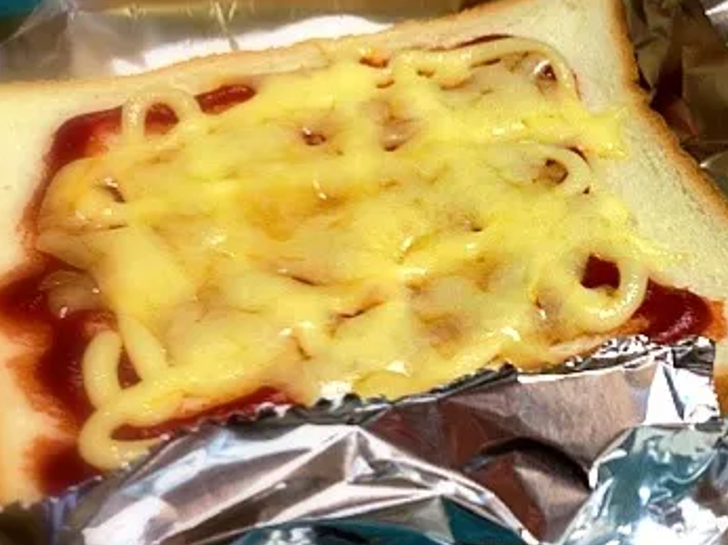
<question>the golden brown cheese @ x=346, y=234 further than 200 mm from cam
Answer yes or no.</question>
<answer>yes</answer>
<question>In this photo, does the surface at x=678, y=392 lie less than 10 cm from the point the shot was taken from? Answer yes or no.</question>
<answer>no</answer>
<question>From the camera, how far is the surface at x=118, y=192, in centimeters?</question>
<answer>The range from the camera to the surface at x=118, y=192 is 33.5 cm.</answer>
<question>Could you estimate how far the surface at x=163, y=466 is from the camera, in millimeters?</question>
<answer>The camera sees the surface at x=163, y=466 at a depth of 270 mm.</answer>
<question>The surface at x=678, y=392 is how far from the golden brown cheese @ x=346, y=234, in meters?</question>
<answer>Taking depth into account, the golden brown cheese @ x=346, y=234 and the surface at x=678, y=392 are 0.068 m apart.</answer>
